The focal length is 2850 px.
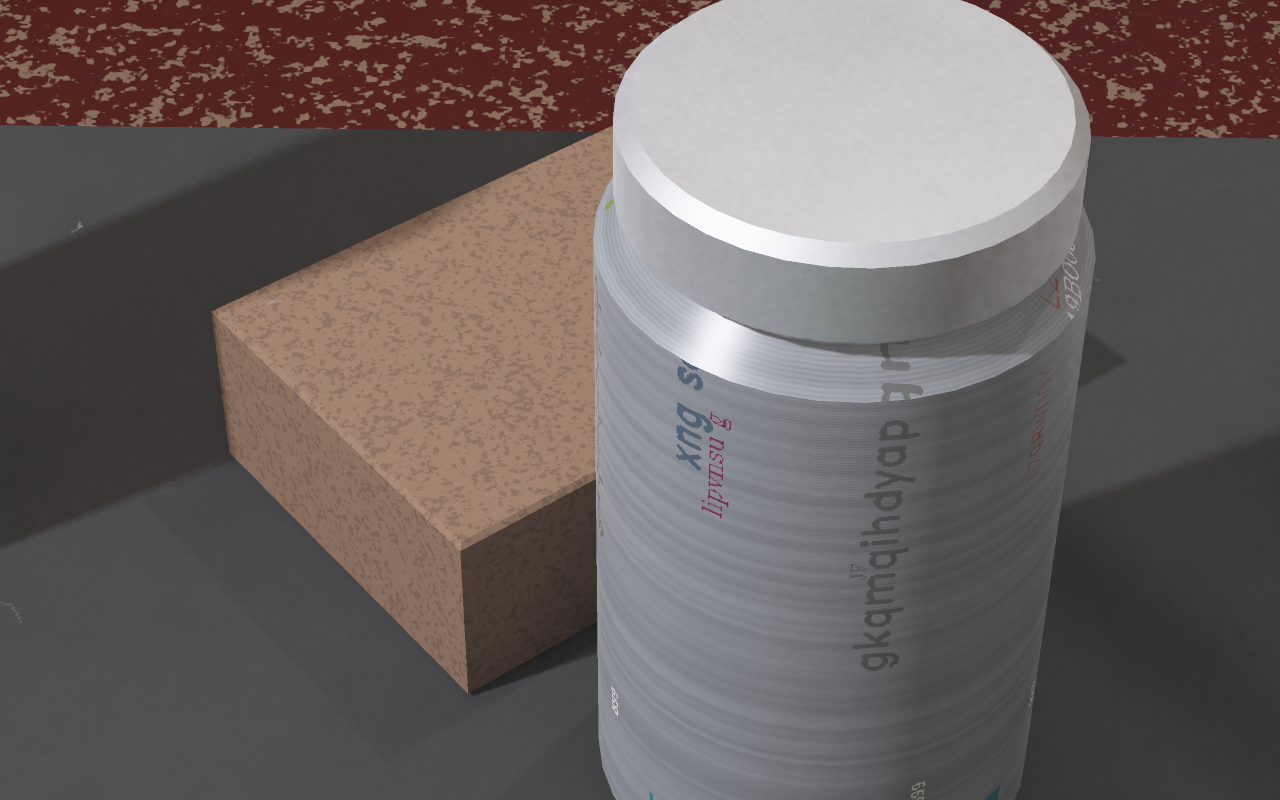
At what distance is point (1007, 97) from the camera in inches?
13.36

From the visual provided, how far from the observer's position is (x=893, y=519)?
1.122 feet

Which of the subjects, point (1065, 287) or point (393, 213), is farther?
point (393, 213)

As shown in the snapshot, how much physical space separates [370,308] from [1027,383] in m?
0.139

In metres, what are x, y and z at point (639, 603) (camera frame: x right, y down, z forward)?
(0.000, 0.026, 0.370)

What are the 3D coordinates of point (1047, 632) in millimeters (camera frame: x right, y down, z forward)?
(63, 36, 437)

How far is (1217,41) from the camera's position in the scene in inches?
80.75

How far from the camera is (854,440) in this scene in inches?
13.10

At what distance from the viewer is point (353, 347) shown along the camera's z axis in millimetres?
438

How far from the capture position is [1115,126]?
6.478 ft

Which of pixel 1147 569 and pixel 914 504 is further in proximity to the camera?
pixel 1147 569

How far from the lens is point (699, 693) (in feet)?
1.214

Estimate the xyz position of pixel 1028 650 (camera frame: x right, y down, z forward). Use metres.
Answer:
(0.052, 0.033, 0.379)

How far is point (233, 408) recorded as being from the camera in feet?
1.494

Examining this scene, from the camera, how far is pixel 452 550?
1.339 ft

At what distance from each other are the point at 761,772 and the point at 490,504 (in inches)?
2.49

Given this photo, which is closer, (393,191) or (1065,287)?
(1065,287)

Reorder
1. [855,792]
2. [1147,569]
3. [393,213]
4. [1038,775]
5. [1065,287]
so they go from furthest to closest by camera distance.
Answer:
[393,213] → [1147,569] → [1038,775] → [855,792] → [1065,287]

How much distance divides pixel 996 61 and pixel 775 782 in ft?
0.326

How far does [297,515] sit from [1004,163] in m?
0.163

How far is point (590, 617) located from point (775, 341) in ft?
0.378

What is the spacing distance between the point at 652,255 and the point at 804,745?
74 mm

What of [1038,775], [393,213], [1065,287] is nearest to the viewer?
[1065,287]
